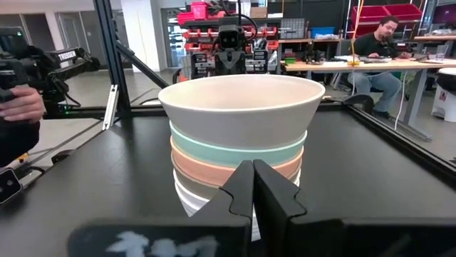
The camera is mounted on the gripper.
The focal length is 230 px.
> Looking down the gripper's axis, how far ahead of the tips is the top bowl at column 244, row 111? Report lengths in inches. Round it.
approximately 3 in
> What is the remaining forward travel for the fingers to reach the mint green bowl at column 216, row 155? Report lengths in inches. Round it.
approximately 3 in
